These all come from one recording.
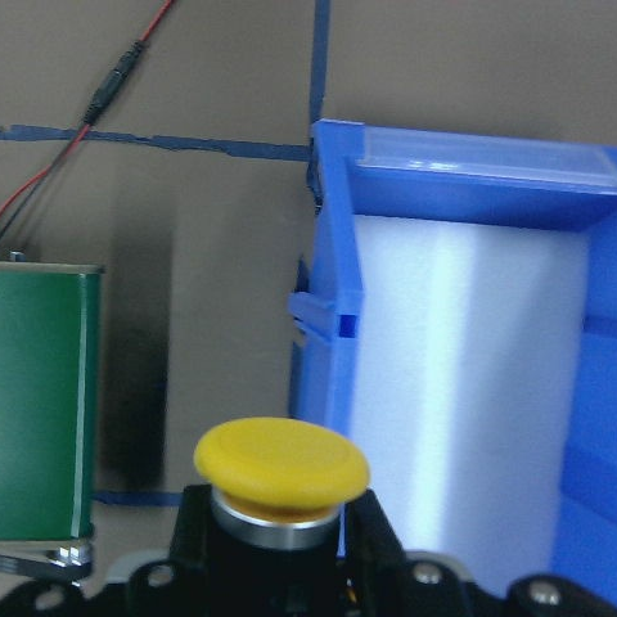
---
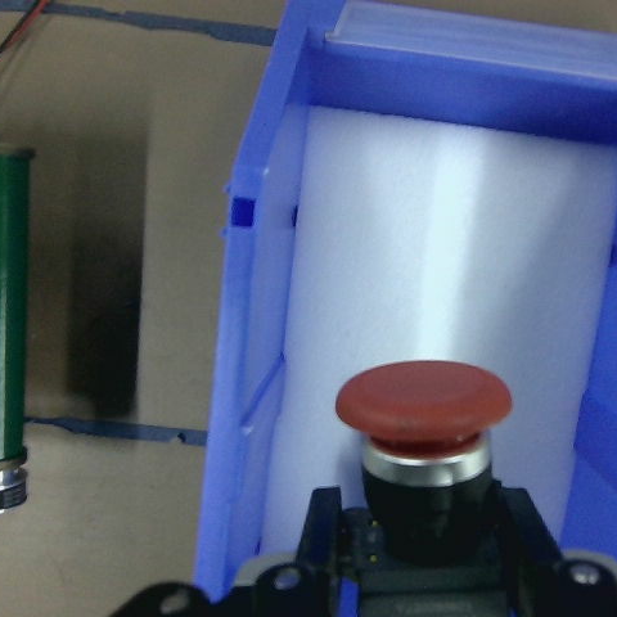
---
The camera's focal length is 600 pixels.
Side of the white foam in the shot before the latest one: right.
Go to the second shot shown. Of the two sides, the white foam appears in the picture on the right.
